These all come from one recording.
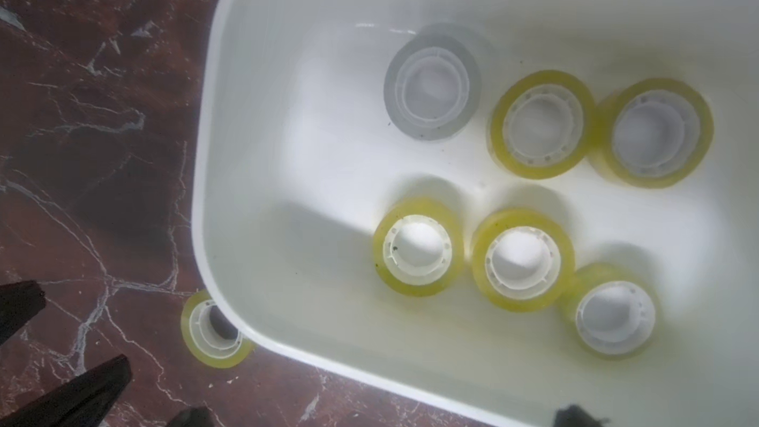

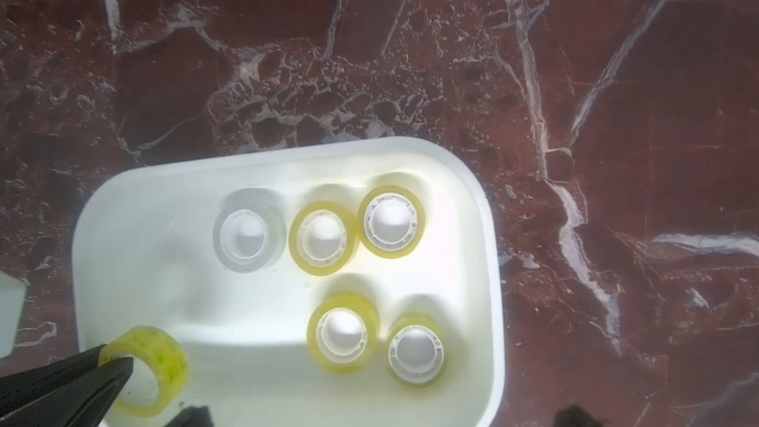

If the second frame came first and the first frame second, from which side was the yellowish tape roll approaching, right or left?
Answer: left
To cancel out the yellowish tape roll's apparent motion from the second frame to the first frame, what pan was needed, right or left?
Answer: right
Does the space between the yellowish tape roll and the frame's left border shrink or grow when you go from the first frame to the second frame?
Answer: shrink
